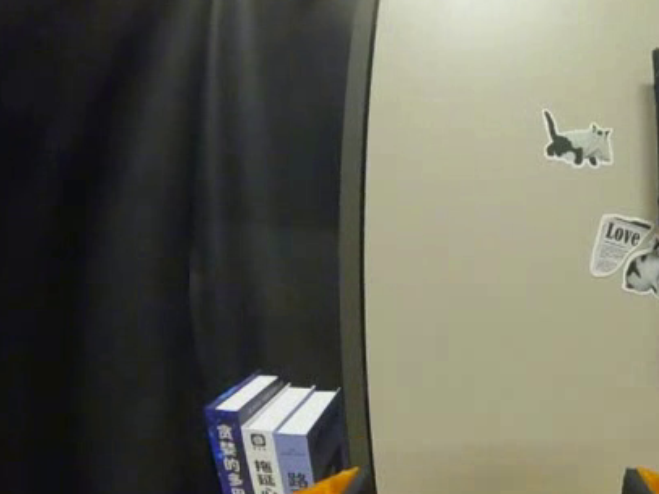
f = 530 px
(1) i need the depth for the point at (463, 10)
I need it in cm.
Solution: 34.0
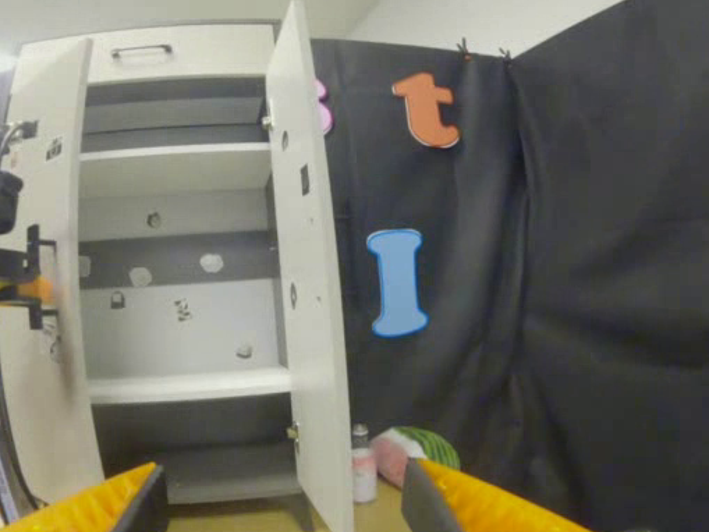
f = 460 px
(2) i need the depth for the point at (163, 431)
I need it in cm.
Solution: 92.9
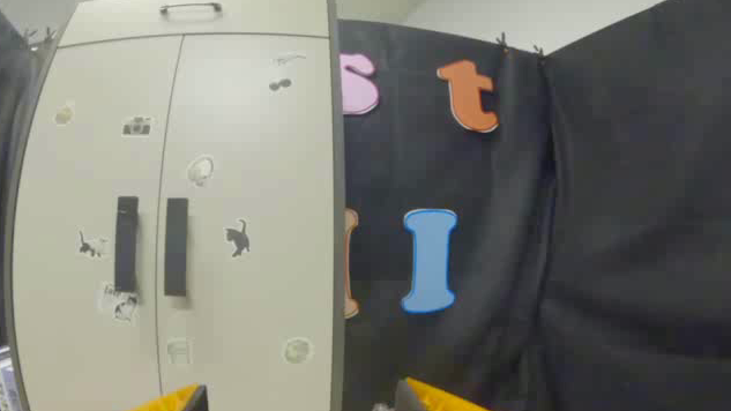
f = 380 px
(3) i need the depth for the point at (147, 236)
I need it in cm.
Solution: 44.9
